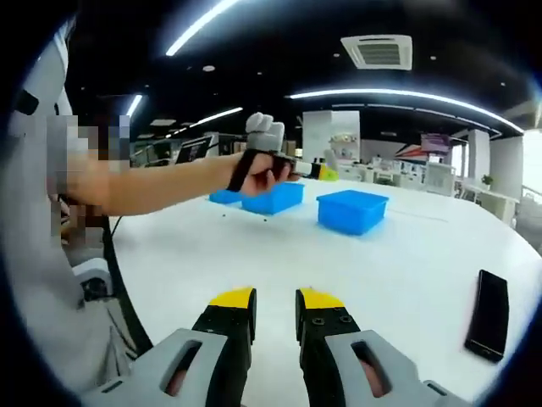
Figure out whether the spot at (226, 296) or the spot at (385, 130) is nearer the camera. Answer in JSON.
Answer: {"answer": "spot at (226, 296)"}
Of the two, the spot at (259, 157) and the spot at (381, 75), which is closest to the camera? Answer in JSON.
Answer: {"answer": "spot at (259, 157)"}
How far back from the lens is the spot at (313, 116)? Report lengths in m. Answer in JSON.
Answer: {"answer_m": 4.77}
Distance, the spot at (212, 115) to the spot at (259, 157)? Report lengths in m. Answer in JSON.
Answer: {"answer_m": 4.95}
what depth is the spot at (404, 89) at
Report lengths in m. Answer in JSON.
Answer: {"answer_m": 2.35}
Determine whether the spot at (212, 115) is positioned at a distance of less than 3 m from the camera. Answer in JSON.
Answer: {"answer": false}
Straight-line distance, the spot at (381, 75) to the spot at (226, 296)? Report lengths in m. Answer in JSON.
Answer: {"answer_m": 3.72}
how far is it the spot at (313, 116) to the spot at (385, 130)
Report lengths in m. Answer in JSON.
Answer: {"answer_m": 2.20}
